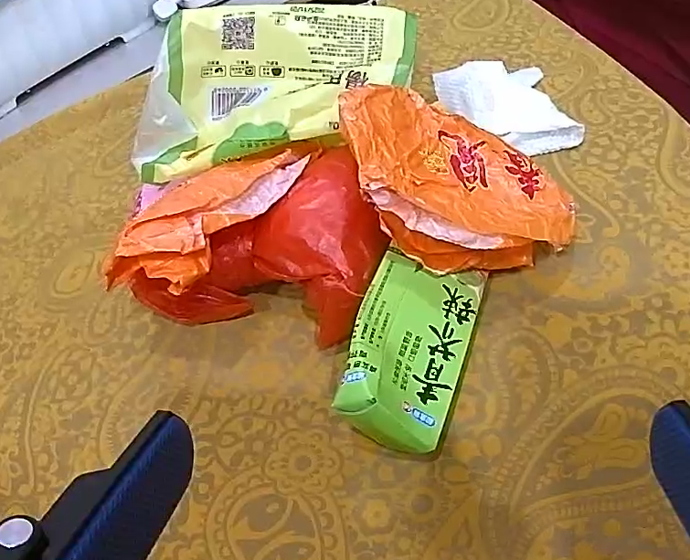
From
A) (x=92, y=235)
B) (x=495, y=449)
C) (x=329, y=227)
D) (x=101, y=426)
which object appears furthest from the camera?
(x=92, y=235)

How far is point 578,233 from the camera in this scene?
301 millimetres

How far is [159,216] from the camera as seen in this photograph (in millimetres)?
255

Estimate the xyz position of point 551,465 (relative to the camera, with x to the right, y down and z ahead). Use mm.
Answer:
(88, 82, 224)

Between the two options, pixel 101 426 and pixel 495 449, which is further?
pixel 101 426

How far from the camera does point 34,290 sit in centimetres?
38.8

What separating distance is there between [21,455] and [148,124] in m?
0.212

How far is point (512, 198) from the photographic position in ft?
0.867

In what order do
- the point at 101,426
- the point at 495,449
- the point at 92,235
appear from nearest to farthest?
the point at 495,449 < the point at 101,426 < the point at 92,235

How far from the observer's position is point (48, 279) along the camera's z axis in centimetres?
39.2

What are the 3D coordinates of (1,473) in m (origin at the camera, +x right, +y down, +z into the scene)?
(-0.215, 0.120, 0.285)

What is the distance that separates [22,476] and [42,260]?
190 millimetres

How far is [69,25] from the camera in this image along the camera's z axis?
69.1 cm

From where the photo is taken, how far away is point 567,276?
28.7 centimetres

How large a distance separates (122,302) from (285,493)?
181 millimetres

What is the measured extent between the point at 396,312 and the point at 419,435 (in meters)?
0.059

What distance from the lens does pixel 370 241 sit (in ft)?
0.895

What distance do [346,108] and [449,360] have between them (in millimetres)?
124

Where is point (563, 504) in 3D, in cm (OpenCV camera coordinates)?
(8.9, 9.7, 21.2)

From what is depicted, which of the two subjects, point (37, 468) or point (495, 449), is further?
point (37, 468)

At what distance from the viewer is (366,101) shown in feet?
0.813

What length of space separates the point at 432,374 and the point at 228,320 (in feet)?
0.434

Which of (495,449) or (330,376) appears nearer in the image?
(495,449)
